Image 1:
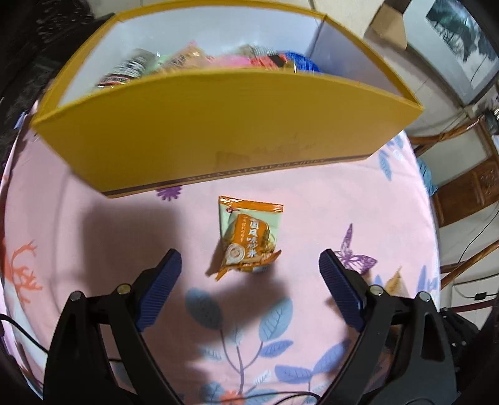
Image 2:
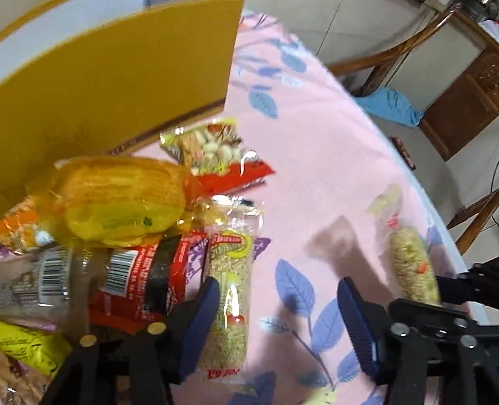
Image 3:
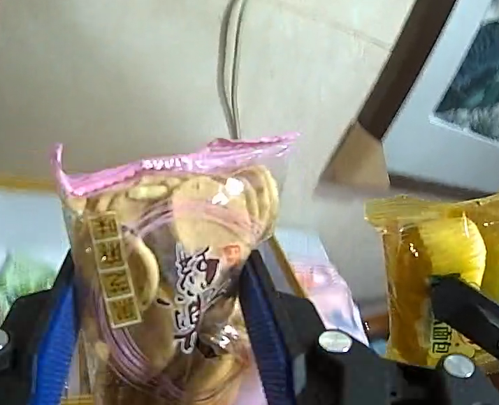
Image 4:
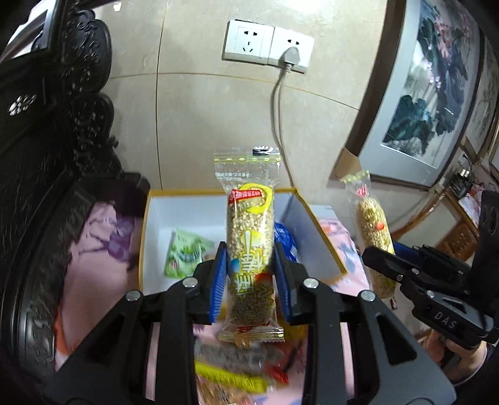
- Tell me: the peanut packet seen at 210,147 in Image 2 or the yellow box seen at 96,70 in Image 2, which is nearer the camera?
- the yellow box
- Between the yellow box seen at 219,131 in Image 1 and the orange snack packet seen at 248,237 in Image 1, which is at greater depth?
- the orange snack packet
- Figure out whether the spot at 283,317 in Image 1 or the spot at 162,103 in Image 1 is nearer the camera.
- the spot at 162,103 in Image 1
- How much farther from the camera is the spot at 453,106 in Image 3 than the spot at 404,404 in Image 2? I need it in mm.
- 544 mm
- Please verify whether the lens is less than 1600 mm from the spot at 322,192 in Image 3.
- yes
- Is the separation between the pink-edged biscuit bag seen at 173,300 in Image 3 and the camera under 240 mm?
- yes
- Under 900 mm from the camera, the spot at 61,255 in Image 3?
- yes
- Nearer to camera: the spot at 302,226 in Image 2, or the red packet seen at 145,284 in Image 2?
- the red packet seen at 145,284 in Image 2
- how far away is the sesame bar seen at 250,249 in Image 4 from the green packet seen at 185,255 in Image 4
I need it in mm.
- 291 mm
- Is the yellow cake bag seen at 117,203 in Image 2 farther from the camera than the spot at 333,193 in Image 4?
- no
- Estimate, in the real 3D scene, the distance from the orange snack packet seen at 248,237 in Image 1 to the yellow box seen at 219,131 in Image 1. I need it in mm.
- 81 mm
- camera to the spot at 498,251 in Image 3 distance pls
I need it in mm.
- 168 mm
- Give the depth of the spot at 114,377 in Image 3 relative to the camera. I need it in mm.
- 97 mm
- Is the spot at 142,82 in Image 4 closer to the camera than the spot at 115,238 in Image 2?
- no
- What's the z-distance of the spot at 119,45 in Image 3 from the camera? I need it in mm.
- 421 mm
